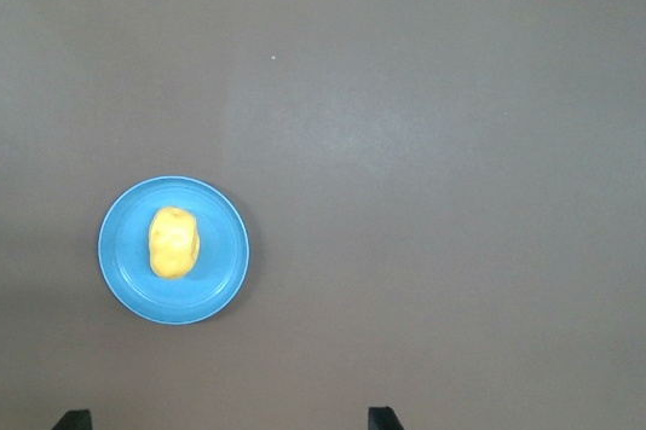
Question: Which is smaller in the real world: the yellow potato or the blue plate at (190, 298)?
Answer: yellow potato

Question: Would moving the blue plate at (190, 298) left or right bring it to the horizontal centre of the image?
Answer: right

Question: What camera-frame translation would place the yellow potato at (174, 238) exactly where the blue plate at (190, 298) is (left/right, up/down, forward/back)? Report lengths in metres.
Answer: right by 0.011, then down by 0.082, then forward by 0.056

